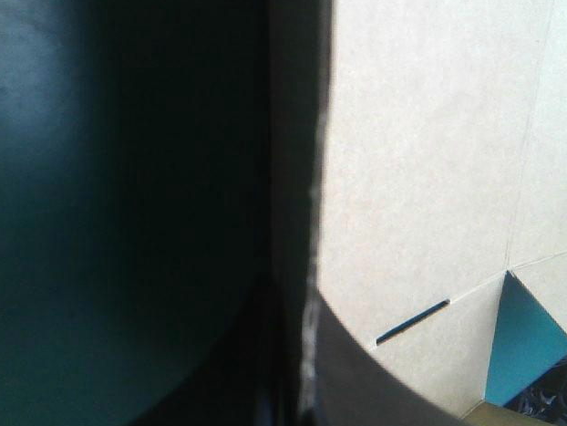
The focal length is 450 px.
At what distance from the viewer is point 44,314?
0.366 feet

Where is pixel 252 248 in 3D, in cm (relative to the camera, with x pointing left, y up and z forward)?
(1.0, -1.2, 14.6)

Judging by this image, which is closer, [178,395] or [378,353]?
[178,395]

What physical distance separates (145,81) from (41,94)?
2.3 centimetres

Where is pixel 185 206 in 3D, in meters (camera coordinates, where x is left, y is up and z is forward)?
(0.028, 0.002, 0.127)

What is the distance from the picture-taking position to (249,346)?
84 millimetres

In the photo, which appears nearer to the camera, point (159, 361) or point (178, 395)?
point (178, 395)

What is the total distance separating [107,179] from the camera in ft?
0.36

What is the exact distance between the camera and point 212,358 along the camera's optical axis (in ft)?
0.26

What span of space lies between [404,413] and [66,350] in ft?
0.30

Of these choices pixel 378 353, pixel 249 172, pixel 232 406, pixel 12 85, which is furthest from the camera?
pixel 378 353

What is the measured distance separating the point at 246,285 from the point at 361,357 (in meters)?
0.07

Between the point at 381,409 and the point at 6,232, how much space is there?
87 mm

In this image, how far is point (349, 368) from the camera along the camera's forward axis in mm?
76

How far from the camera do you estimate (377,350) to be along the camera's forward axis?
0.693ft

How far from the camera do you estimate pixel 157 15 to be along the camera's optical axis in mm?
107

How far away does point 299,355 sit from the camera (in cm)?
8.2

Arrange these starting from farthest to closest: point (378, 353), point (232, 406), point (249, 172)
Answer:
1. point (378, 353)
2. point (249, 172)
3. point (232, 406)

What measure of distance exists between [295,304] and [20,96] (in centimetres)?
7.5

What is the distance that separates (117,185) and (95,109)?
2.0 centimetres

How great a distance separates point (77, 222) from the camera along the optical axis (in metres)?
0.11

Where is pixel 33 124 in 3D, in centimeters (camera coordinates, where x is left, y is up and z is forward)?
(5.5, 2.0, 10.0)

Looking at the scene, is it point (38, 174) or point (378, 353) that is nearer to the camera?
point (38, 174)
